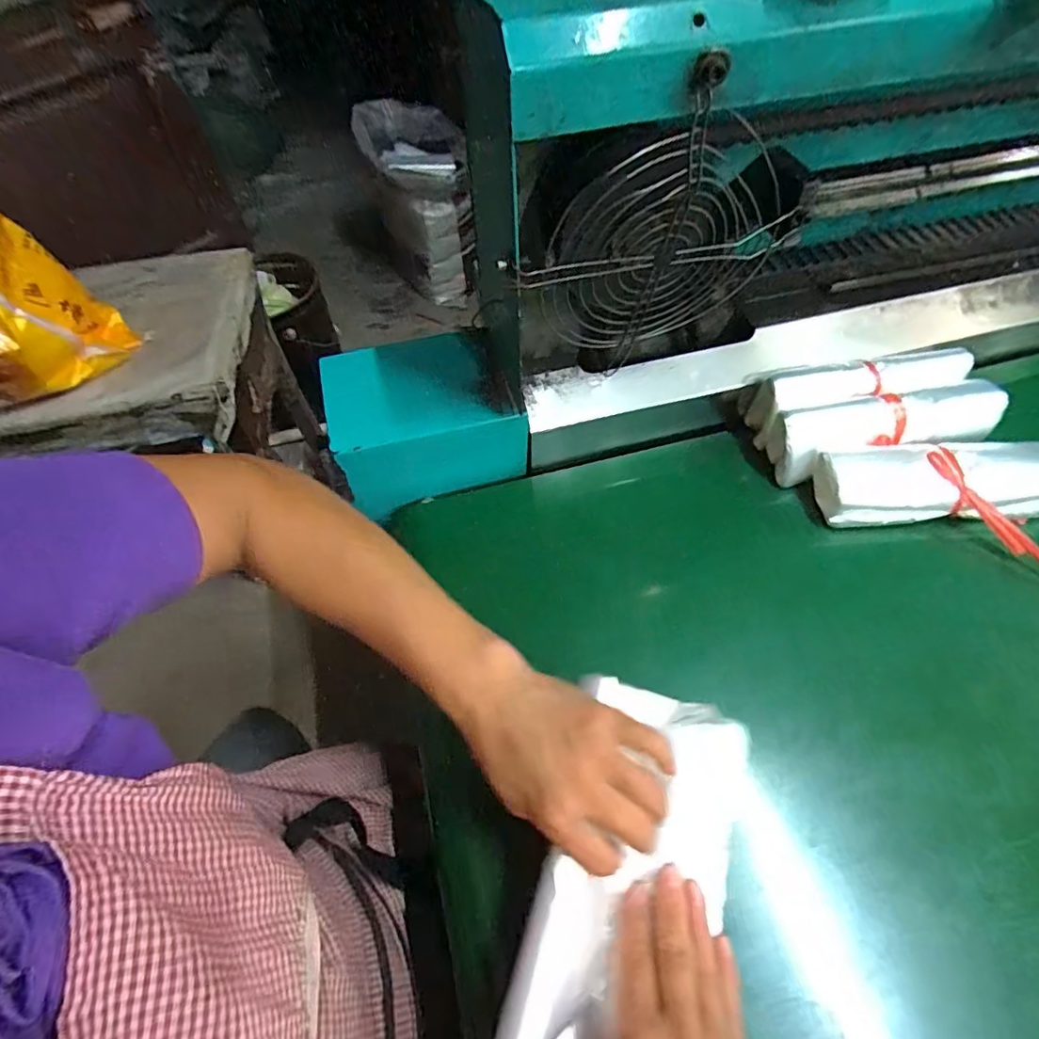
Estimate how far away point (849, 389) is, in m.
0.518
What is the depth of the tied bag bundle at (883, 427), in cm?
52.0
